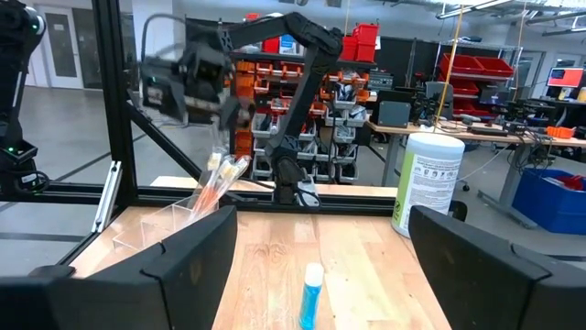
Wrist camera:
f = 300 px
**What distance is the holder near (175, 220) from the camera at, in meters? No need to be exact.**
0.6

**What depth does the camera see the spot at (82, 229) at, in meters? No need to be exact.**
2.0

**Give me the direct distance from the holder near (175, 220) to the spot at (67, 84). Use meters. No need to be exact.**
5.6

**is the spot at (453, 118) more distant from the lens than the spot at (558, 250)**
Yes

